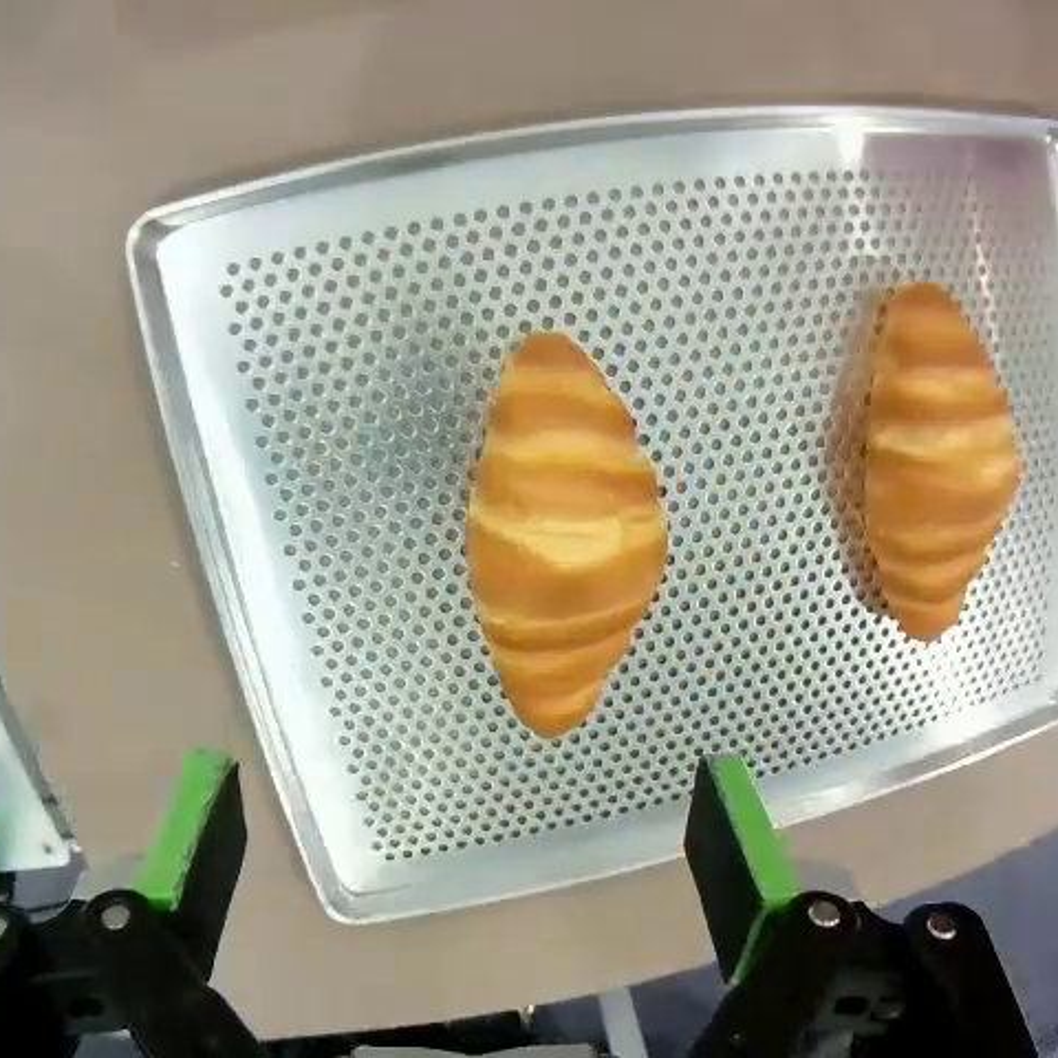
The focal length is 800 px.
Input: How long is the croissant @ (565, 534), measured along its longest visible side?
Output: 140 mm
Input: How wide must the gripper open to fit around the croissant @ (565, 534)?
Output: 65 mm
Input: What distance is the croissant @ (565, 534) from the camera at?
Output: 248 mm
